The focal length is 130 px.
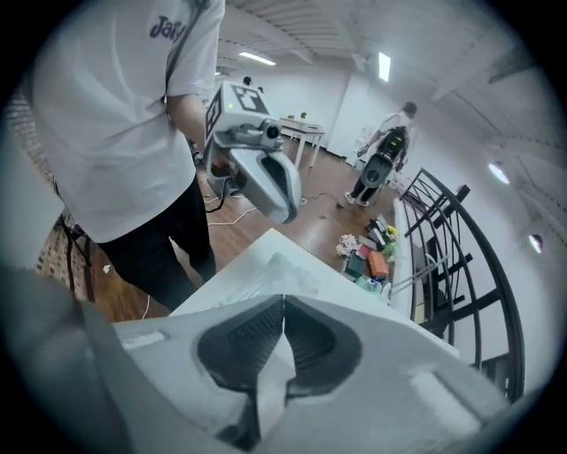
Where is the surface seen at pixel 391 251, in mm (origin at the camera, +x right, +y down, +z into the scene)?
(1316, 286, 1393)

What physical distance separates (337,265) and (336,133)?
398.7 cm

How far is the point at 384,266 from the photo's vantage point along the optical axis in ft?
3.750

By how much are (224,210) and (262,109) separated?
57.05 inches

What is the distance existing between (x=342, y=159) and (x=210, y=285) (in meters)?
4.597

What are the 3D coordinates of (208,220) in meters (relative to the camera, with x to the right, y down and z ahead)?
(-0.809, -0.084, 1.314)

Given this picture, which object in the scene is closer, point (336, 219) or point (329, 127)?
point (336, 219)

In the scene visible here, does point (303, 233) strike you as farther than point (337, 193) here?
No

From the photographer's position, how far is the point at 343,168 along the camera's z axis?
10.365 ft

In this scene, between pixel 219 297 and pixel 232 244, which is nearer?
pixel 219 297

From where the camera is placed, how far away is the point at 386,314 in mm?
243

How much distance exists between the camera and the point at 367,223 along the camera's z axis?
1834 millimetres

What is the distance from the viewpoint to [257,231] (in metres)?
1.352

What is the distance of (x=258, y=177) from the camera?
0.448 feet

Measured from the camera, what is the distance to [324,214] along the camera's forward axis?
1770 millimetres

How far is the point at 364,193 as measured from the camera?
6.683ft

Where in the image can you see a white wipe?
(268, 390)

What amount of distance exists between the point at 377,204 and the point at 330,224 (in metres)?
1.481
